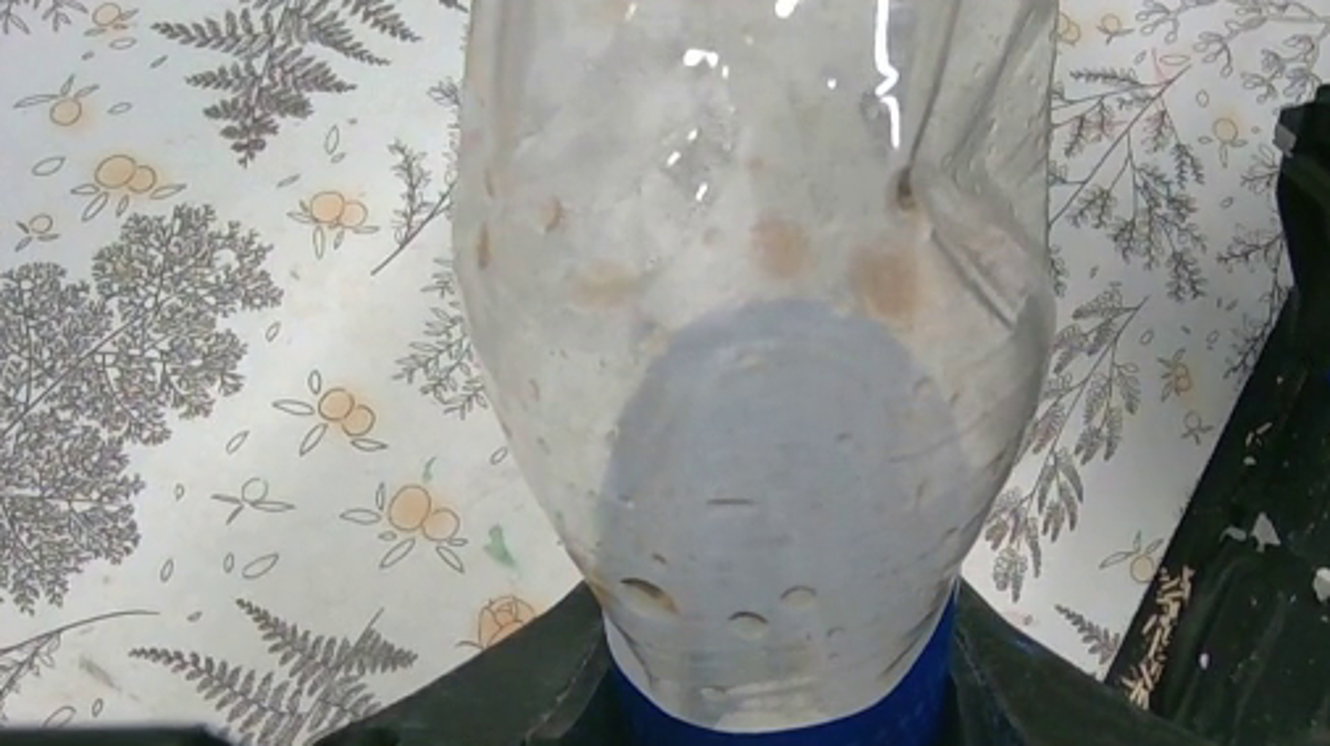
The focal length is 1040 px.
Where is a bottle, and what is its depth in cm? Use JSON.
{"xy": [755, 279], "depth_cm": 6.8}
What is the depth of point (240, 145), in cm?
30.3
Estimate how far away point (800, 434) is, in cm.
7.0
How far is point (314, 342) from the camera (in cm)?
29.3
